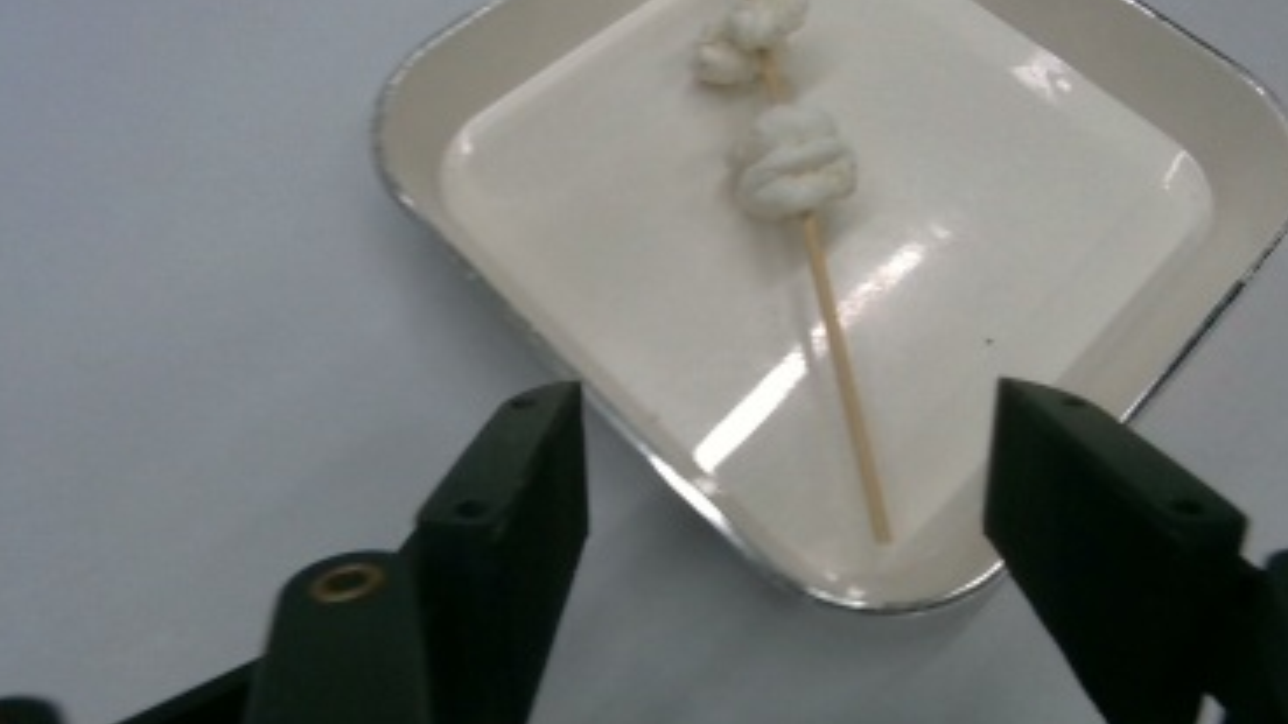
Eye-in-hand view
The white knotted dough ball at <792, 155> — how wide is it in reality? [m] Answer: 0.024 m.
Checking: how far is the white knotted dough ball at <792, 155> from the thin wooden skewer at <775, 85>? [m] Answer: 0.027 m.
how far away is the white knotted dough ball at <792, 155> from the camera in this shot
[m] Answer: 0.158 m.
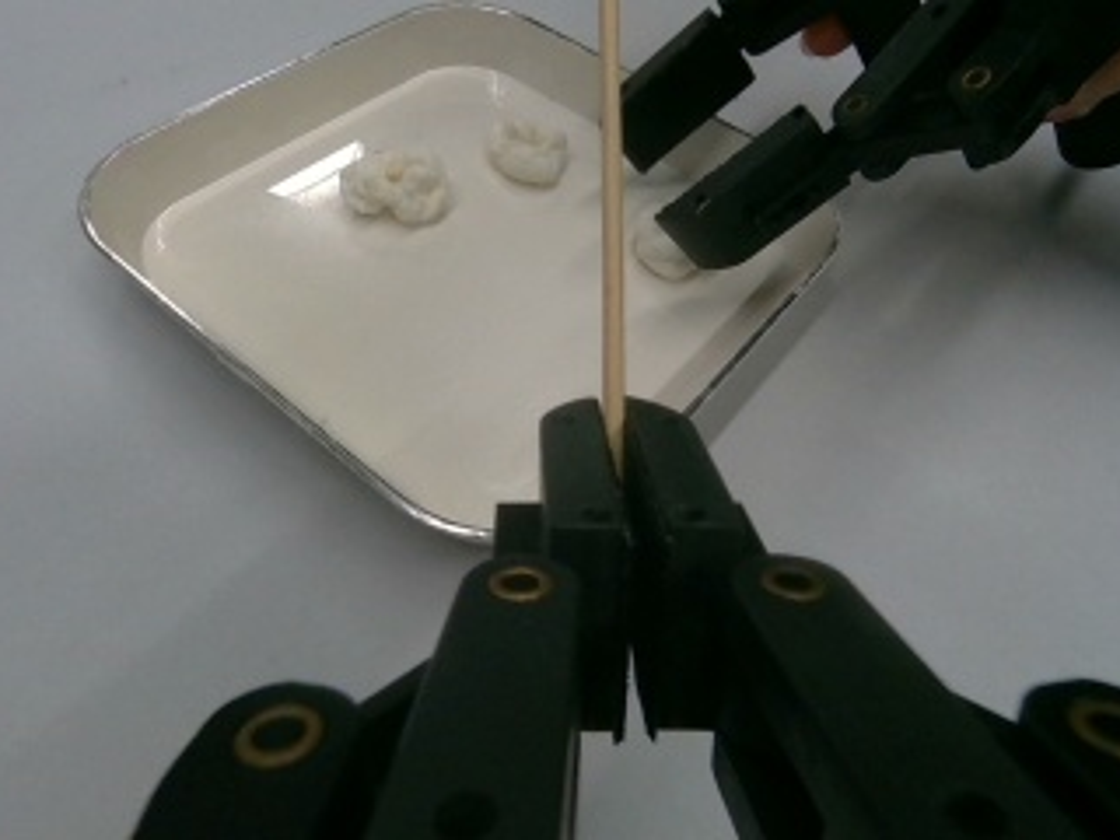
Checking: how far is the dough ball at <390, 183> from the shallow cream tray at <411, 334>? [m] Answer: 0.045 m.
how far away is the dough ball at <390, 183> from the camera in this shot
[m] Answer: 0.200 m.
